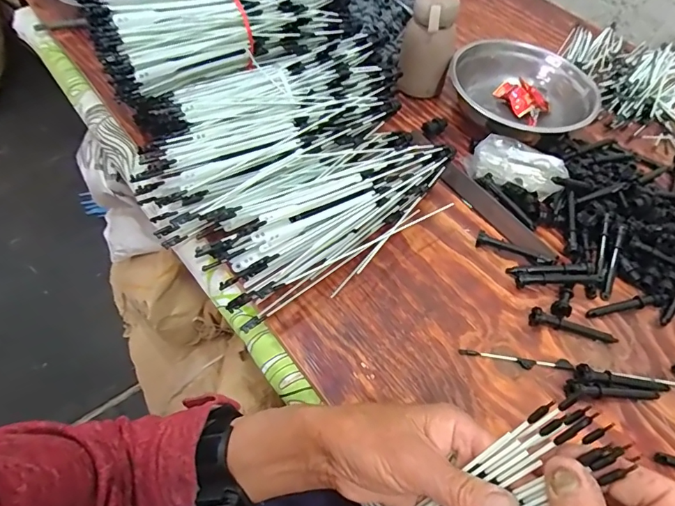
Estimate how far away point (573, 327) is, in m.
0.48
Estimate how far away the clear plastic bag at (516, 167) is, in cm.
61.4
